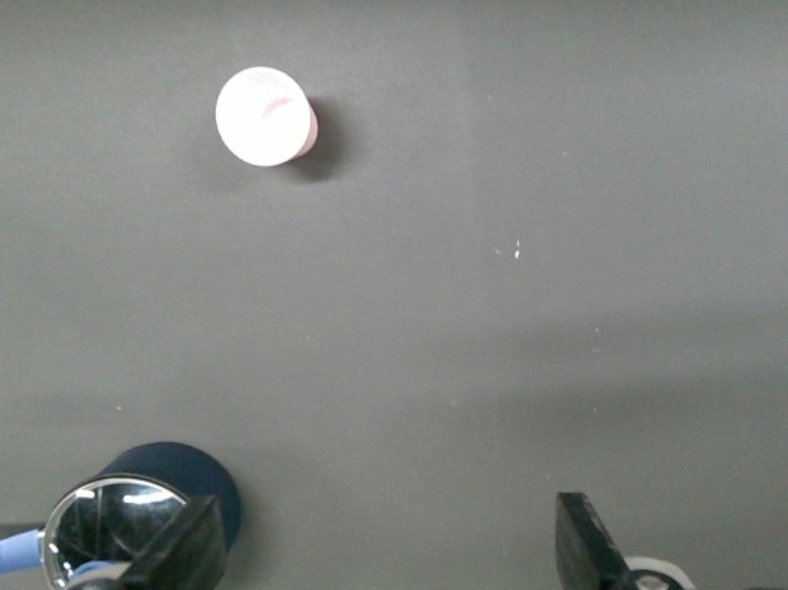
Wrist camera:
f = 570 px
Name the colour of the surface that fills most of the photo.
Grey

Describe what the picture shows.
A gripper's two dark fingers reach in over a plain grey surface, with a dark blue container with a shiny rim and light blue handle at the lower left and a small pale round object near the top.

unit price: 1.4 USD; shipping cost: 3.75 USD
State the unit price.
The unit price is 1.4 USD.

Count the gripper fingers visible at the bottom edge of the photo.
Two

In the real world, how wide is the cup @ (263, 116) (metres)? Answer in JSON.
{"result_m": 0.077}

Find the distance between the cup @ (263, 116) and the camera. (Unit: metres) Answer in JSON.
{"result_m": 0.481}

